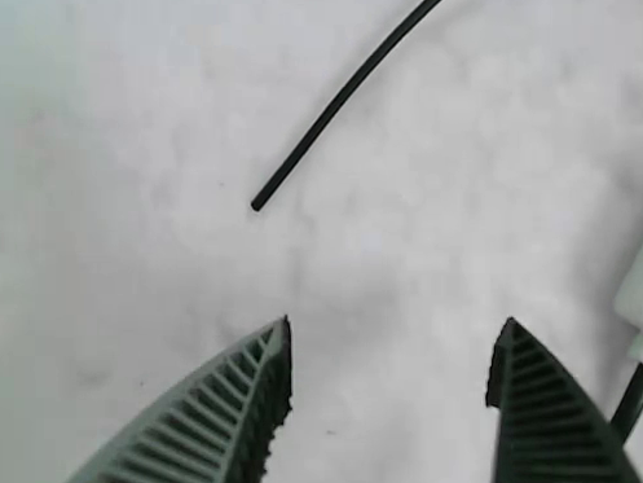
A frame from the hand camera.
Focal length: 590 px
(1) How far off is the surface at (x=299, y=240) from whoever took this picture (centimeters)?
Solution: Looks like 15.2 cm.
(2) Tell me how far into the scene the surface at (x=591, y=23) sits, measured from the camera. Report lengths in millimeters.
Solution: It's roughly 142 mm from the lens.
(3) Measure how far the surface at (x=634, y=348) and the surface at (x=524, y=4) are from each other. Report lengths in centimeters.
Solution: Straight line: 8.5 cm.
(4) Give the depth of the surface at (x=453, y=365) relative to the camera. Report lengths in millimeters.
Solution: Its depth is about 146 mm.
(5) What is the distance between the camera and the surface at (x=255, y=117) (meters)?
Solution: It's roughly 0.155 m from the lens.
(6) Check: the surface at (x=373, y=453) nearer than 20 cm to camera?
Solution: yep
